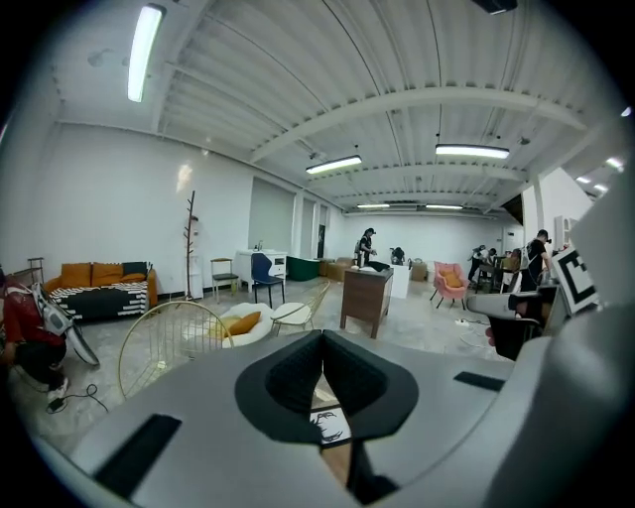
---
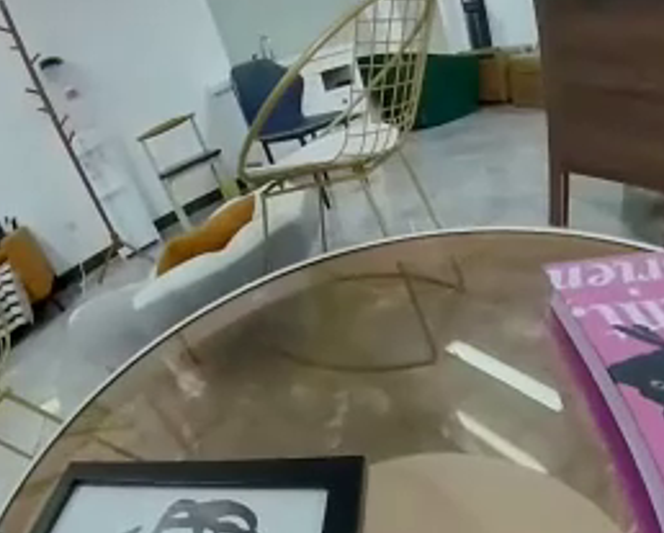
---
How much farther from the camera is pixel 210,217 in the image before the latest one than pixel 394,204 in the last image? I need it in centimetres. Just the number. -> 54
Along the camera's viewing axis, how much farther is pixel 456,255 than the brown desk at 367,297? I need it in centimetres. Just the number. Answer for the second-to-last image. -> 240
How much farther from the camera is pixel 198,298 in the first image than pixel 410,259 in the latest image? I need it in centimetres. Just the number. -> 172
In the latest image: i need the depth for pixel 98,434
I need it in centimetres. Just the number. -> 26
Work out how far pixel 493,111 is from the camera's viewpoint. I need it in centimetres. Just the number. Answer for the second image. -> 338
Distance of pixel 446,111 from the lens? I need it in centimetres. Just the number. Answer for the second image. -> 325
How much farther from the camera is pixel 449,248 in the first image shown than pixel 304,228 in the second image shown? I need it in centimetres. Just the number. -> 293
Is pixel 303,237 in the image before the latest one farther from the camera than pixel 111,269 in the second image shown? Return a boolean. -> true
